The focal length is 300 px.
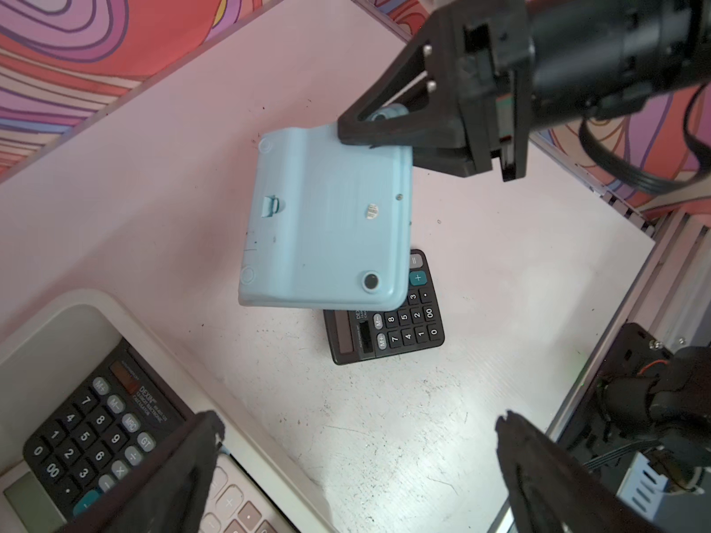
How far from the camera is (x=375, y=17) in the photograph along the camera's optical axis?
530 millimetres

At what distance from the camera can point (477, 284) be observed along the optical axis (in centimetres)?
39.9

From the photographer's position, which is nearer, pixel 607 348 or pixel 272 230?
pixel 272 230

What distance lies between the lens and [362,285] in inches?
6.34

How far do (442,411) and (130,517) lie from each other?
34.3 cm

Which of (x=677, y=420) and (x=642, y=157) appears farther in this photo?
(x=642, y=157)

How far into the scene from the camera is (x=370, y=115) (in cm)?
17.9

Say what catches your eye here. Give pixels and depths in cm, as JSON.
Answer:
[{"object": "black boxed calculator", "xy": [97, 424], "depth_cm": 26.4}, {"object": "light blue rectangular plastic calculator", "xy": [324, 221], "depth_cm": 17.9}]

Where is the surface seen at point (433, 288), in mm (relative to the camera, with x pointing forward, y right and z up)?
(380, 99, -27)

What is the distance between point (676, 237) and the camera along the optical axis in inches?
17.53

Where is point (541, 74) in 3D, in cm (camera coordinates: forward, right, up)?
(13.2, 8.3, 8.0)

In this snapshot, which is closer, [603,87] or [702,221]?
[603,87]

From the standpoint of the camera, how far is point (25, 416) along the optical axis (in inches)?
9.79

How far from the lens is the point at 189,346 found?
35.1 cm

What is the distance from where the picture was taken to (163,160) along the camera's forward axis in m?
0.42

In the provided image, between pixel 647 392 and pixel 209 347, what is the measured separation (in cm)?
46.9

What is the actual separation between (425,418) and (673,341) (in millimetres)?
347

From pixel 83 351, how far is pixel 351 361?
0.24 metres
